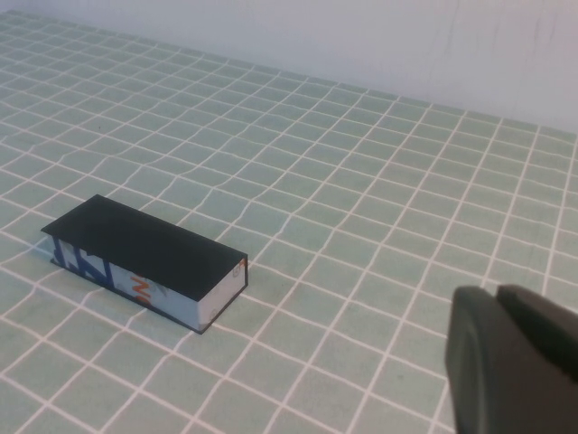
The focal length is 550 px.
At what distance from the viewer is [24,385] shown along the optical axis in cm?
41.5

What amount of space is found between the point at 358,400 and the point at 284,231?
0.218 metres

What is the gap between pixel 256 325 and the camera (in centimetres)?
47.2

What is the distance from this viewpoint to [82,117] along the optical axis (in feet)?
2.525

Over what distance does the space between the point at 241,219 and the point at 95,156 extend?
0.222 metres

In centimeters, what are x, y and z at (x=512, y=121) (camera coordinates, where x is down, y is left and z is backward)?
(-15.5, -32.6, -79.9)

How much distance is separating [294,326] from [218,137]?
0.359 m

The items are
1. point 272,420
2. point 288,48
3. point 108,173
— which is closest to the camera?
point 272,420

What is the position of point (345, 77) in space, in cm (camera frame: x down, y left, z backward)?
(-23.0, -8.8, -83.3)

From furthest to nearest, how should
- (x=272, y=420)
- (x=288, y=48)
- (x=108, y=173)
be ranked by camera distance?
(x=288, y=48) → (x=108, y=173) → (x=272, y=420)

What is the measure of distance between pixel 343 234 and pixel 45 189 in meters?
0.340

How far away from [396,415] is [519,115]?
514mm

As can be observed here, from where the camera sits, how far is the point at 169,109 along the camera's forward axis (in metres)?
0.806

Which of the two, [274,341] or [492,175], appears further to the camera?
[492,175]

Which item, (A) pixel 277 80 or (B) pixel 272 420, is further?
(A) pixel 277 80

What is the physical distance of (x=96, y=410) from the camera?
1.312ft

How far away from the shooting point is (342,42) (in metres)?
0.806

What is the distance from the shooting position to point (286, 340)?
0.460 metres

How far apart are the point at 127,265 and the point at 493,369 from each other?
1.386 ft

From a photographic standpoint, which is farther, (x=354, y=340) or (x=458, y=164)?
(x=458, y=164)

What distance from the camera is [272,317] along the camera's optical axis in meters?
0.481

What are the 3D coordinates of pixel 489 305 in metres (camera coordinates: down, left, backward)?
(0.014, -0.036, -0.099)

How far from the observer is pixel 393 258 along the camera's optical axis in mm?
553
